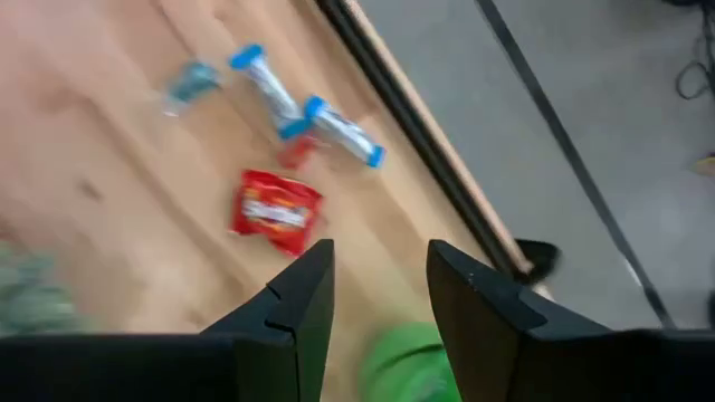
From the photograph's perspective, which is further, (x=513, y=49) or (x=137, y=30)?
(x=513, y=49)

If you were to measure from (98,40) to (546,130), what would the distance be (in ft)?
5.43

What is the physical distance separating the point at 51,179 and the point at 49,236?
0.05 metres

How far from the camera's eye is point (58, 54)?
304 mm

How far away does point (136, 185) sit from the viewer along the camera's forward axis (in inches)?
12.50

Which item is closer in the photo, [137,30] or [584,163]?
[137,30]

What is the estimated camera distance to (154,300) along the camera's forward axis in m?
0.32

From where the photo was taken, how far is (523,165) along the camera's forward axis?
151.8cm

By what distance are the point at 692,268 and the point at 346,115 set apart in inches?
91.69

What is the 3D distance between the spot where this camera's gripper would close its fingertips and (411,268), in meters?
0.30

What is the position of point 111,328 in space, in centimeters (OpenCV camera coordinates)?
(-20.6, 11.0, 30.5)

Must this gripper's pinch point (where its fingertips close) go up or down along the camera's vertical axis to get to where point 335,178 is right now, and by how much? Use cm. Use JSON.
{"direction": "up", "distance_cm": 4.0}

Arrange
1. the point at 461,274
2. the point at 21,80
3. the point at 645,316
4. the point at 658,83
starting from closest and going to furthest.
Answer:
1. the point at 461,274
2. the point at 21,80
3. the point at 645,316
4. the point at 658,83

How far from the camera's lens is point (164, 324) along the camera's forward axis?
0.32m

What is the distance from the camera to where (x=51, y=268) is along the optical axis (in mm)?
294

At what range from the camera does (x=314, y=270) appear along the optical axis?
8.4 centimetres

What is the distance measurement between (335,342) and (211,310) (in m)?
0.12

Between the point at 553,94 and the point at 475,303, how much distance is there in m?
1.82

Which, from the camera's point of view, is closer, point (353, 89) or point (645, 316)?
point (353, 89)

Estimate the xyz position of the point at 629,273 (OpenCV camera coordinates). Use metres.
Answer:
(1.295, 0.352, 1.704)

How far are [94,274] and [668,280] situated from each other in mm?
2348

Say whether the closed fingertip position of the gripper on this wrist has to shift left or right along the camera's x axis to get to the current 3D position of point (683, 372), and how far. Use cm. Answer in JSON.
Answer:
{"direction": "right", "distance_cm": 2.3}

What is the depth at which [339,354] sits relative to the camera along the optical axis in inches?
14.42

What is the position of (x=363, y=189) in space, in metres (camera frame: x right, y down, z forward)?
(0.009, -0.010, 0.385)

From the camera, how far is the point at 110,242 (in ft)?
1.01

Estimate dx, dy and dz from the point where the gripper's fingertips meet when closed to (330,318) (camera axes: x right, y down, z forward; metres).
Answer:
(-0.017, 0.012, -0.015)

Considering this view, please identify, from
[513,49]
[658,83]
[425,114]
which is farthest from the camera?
[658,83]
